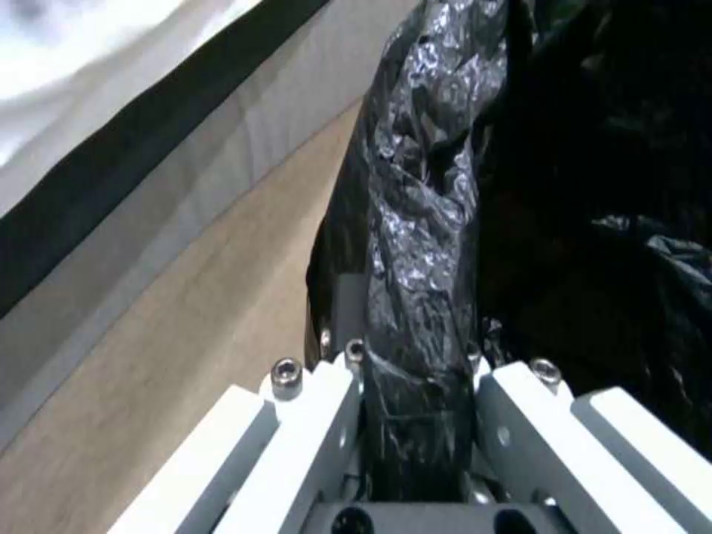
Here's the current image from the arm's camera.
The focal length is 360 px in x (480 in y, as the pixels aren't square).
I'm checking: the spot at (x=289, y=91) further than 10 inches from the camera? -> yes
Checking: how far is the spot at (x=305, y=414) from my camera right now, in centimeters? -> approx. 8.1 centimeters
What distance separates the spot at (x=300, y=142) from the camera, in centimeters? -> approx. 66.9 centimeters
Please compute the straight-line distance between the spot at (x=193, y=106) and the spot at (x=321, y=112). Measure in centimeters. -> approx. 31.3 centimeters
